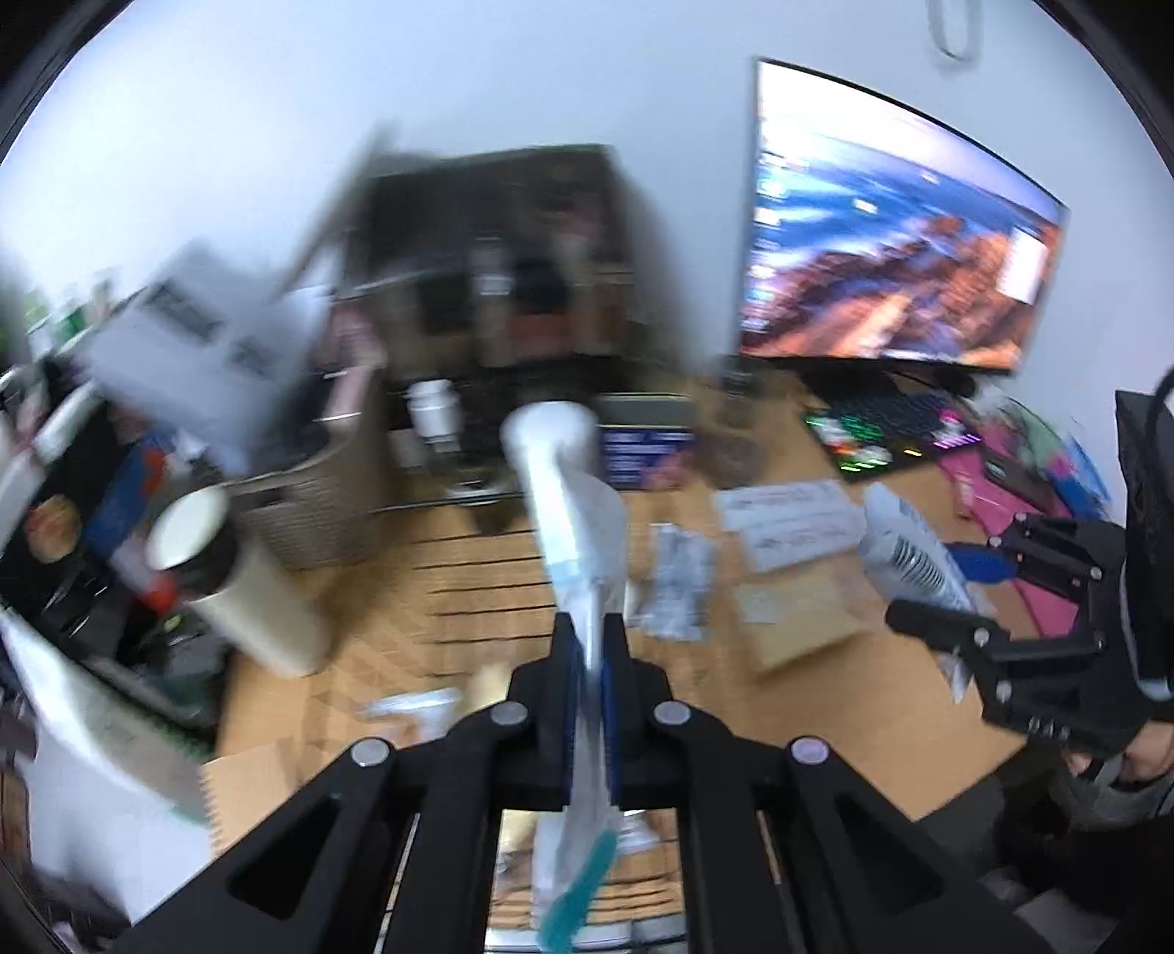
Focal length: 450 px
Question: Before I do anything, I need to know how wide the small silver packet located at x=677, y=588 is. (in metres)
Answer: 0.049 m.

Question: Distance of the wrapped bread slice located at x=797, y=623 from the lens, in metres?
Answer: 0.320 m.

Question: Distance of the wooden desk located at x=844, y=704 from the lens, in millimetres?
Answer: 285 mm.

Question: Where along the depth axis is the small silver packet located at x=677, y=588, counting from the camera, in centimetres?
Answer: 34.1 cm.

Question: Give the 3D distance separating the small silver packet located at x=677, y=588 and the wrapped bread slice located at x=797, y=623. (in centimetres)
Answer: 10.3 cm.

